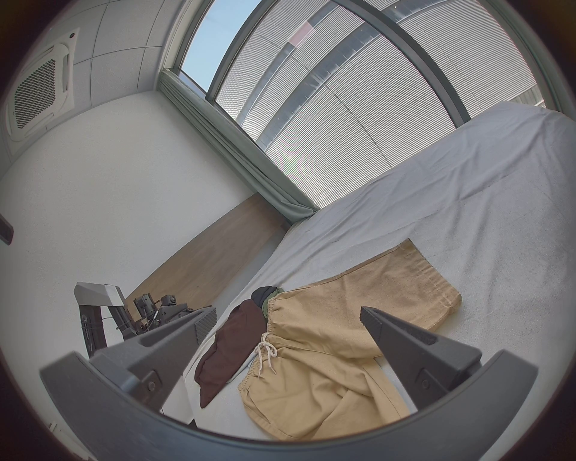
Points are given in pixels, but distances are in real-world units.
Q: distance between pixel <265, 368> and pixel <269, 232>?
Taking depth into account, pixel <265, 368> and pixel <269, 232> are 1104 mm apart.
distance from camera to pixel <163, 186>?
The estimated depth of pixel <163, 186> from the camera is 977 mm.
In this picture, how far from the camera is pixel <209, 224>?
As far as I can tell, pixel <209, 224> is 1100 mm from the camera.
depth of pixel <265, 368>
The distance between the lens and pixel <265, 368> is 311 mm.
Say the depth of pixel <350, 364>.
From the lens, pixel <350, 364> is about 199 mm away.
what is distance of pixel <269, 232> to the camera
The camera is separated from pixel <269, 232> by 1360 mm.
